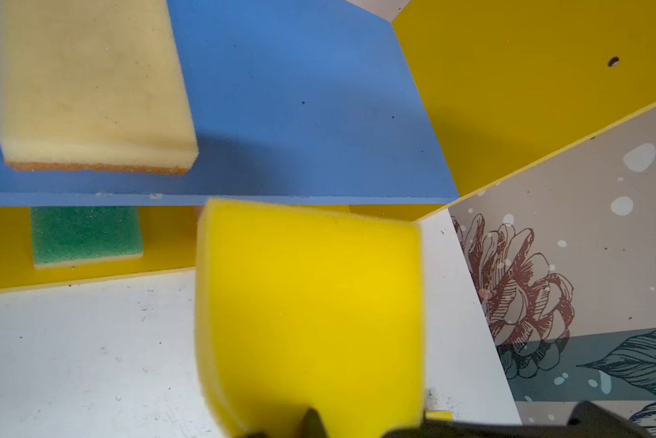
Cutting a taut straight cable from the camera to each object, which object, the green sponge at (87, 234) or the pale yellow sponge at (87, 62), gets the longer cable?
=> the green sponge
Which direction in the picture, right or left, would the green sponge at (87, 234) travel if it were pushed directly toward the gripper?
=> right
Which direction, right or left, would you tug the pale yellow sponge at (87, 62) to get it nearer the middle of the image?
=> right
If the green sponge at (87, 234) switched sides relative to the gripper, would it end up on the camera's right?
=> yes
